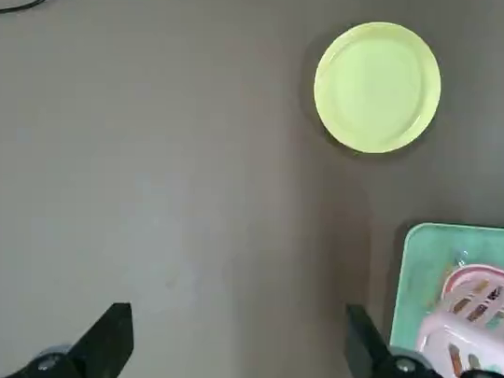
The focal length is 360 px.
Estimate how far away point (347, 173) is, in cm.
55.8
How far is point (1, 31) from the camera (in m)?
0.53
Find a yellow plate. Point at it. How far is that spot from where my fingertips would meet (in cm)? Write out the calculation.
Where the fingertips would meet: pixel (240, 310), depth ≈ 15.6 cm
Yellow plate: pixel (378, 87), depth ≈ 53.8 cm
Forward = object depth − fingertip depth = 53.8 − 15.6 = 38.2 cm
Right of the fingertips ≈ 18.5 cm
Down from the fingertips ≈ -20.8 cm
Distance = √(forward² + right² + down²) = √(38.2² + 18.5² + (-20.8)²) = 47.3 cm
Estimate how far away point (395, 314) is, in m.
0.58
